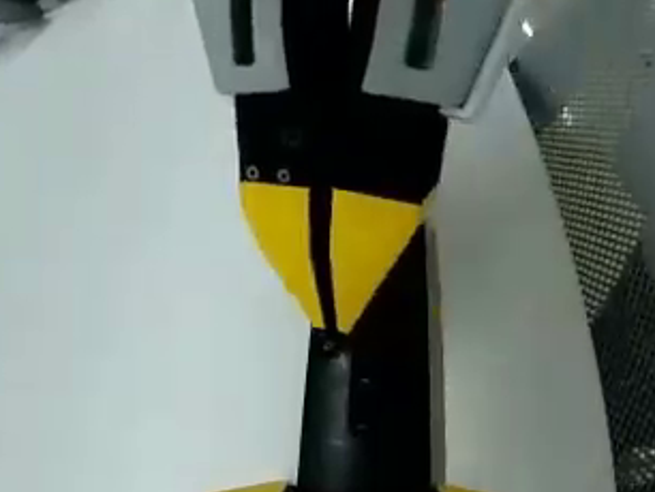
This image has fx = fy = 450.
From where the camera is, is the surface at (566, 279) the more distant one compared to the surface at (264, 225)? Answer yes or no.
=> Yes.
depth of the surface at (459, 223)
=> 18.0 centimetres.
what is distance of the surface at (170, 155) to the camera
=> 22.0 centimetres.
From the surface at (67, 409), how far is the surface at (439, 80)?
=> 16.8 centimetres.
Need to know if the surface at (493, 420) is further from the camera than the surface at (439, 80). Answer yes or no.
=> Yes.
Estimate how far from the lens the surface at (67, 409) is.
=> 14.6 centimetres.
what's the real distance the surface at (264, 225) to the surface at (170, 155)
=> 12.0 centimetres.
